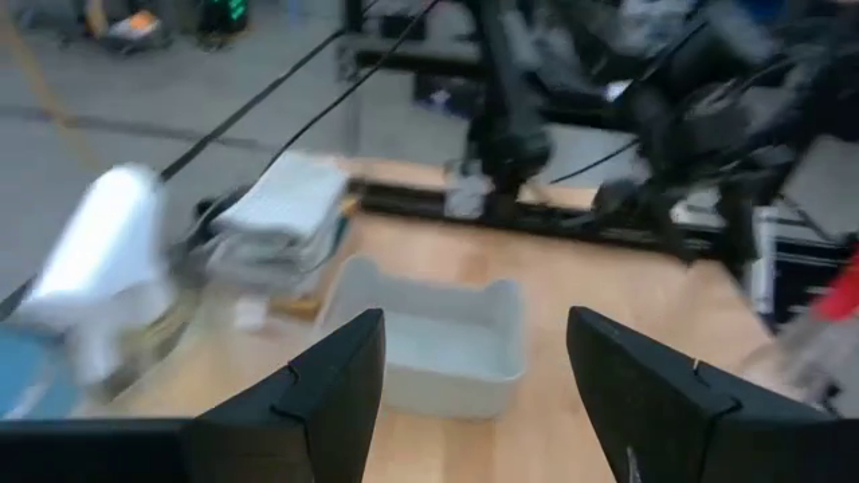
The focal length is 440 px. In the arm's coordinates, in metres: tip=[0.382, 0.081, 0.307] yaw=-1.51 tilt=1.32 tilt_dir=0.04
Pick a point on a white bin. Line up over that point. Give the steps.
White bin: at (454, 326)
Spot straight below the gripper: below the picture
Gap right in the picture ≈ 0.041 m
Gap up in the picture ≈ 0.294 m
Picture right, in the arm's axes = (cos(yaw), sin(yaw)) = (cos(-1.51), sin(-1.51)) = (0.061, -0.998)
Picture up, in the arm's axes = (-sin(yaw), cos(yaw)) = (0.998, 0.061)
Move = gap right × picture right + gap up × picture up = 0.041 × (0.061, -0.998) + 0.294 × (0.998, 0.061) = (0.296, -0.023) m
Goal = tip + move = (0.382, 0.081) + (0.296, -0.023) = (0.678, 0.058) m
Distance to move = √(0.296² + (-0.023)²) = 0.297 m
Lined up to begin with (within 0.02 m)? 0.297 ≥ 0.02, so no
